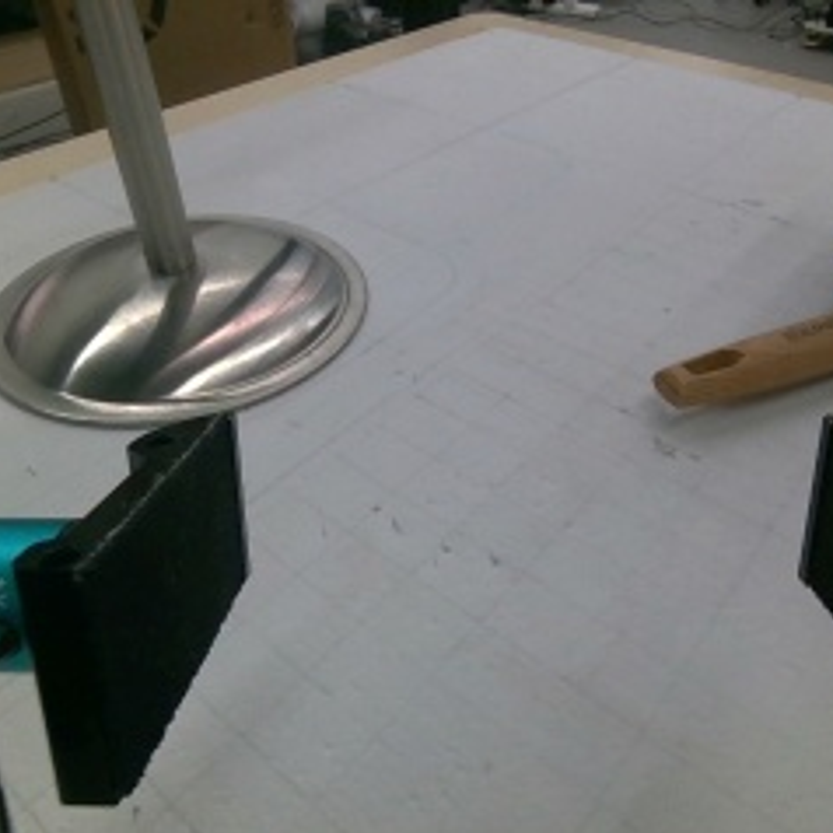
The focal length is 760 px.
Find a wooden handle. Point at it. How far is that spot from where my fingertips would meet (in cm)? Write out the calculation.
Where the fingertips would meet: at (516, 470), depth ≈ 11.4 cm
Wooden handle: at (824, 344), depth ≈ 27.0 cm
Ahead = object depth - fingertip depth = 27.0 - 11.4 = 15.6 cm
Right of the fingertips ≈ 12.3 cm
Down from the fingertips ≈ -3.4 cm
Total distance = √(ahead² + right² + down²) = √(15.6² + 12.3² + (-3.4)²) = 20.2 cm
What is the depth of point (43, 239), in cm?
34.9
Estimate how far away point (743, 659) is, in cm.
19.3
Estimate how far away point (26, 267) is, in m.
0.33
